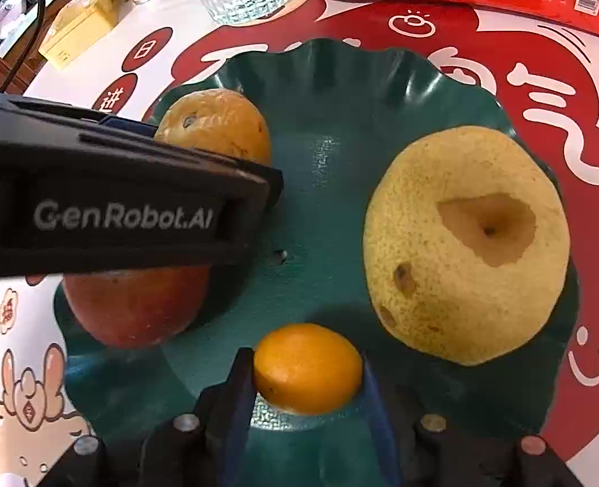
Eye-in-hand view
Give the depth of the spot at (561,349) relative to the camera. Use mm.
Maybe 88 mm.
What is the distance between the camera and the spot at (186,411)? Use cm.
Somewhere near 13.3 cm.
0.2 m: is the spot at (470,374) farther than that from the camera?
No
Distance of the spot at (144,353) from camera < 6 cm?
No
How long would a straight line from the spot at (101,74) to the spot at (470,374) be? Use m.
Roughly 0.386 m in a straight line.
